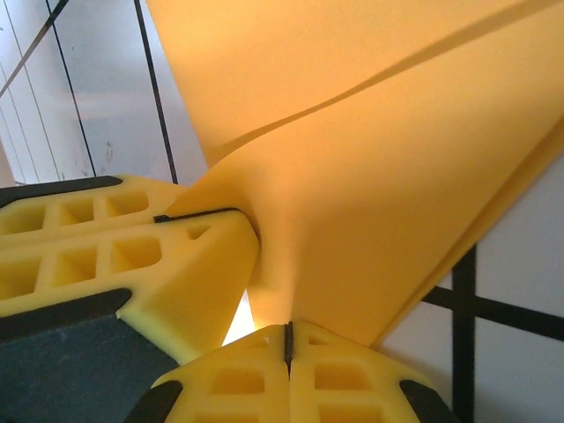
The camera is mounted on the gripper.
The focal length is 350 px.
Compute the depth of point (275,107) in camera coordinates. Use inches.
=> Point (275,107) sits about 3.1 inches away.
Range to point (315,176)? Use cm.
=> Depth: 7.5 centimetres.
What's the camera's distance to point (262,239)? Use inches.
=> I'd estimate 3.7 inches.
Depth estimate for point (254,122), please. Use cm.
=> Point (254,122) sits about 8.6 centimetres away.
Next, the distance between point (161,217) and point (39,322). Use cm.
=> I'd say 3.4 centimetres.
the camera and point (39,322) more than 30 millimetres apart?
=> Yes
